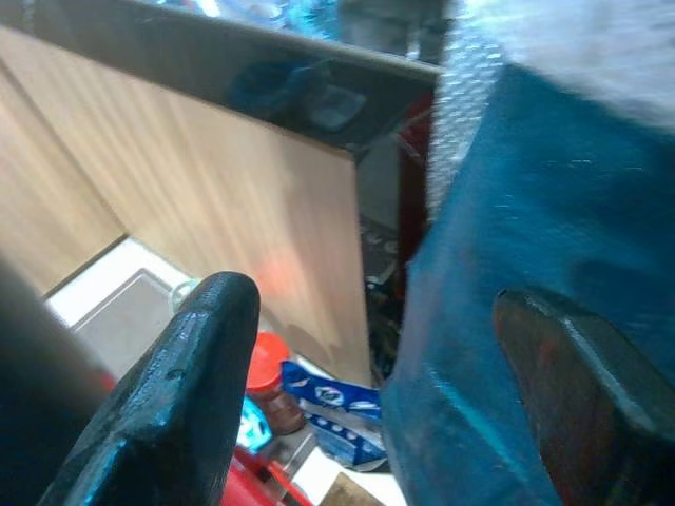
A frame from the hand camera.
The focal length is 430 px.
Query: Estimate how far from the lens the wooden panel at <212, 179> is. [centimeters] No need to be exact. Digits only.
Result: 64
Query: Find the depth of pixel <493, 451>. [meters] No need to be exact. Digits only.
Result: 0.26
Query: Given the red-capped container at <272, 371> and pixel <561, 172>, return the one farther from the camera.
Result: red-capped container at <272, 371>
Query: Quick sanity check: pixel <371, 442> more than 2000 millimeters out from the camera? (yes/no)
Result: No
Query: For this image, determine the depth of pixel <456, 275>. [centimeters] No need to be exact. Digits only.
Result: 24
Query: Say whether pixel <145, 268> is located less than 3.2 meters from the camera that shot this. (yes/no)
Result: Yes
